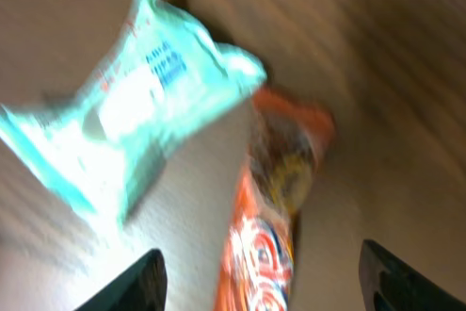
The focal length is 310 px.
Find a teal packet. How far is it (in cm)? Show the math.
Position in the image: (95, 143)
Edges: (39, 179), (196, 20)
Span in the image = √((196 − 39)² + (179 − 20)²) = 223 px
Real span ≈ 11.9 cm
Distance from the camera = focal length × real span / span in the image = 310 × 11.9 / 223 = 16.5 cm
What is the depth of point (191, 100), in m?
0.161
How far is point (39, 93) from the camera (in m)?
0.181
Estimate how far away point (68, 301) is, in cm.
18.8
